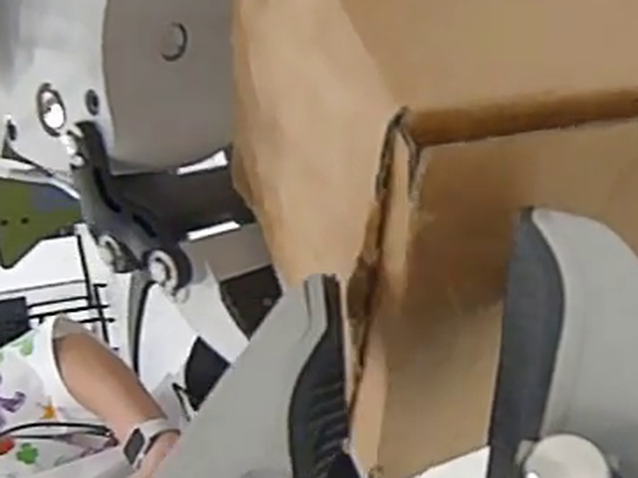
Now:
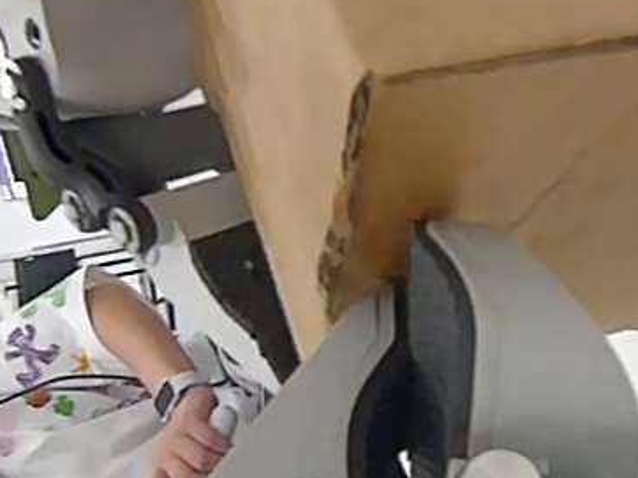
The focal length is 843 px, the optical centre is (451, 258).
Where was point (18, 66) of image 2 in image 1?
[78, 129]
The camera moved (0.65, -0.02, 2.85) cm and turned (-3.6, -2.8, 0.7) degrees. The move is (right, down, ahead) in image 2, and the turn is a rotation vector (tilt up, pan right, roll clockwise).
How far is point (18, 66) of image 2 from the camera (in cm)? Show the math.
Match in image 1: (78, 129)
Lens distortion: too large to triangulate
Estimated depth: about 15.2 cm
